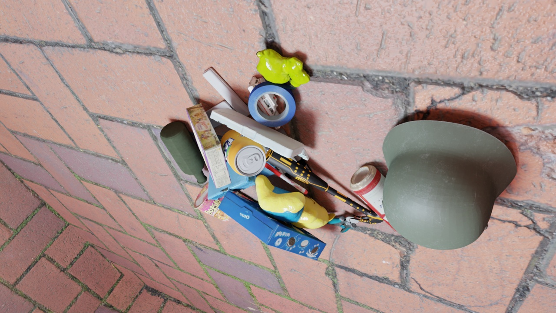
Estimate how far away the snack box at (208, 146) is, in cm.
93.2
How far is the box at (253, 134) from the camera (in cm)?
83.6
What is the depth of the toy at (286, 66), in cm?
71.7
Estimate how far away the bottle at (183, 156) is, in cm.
109.6
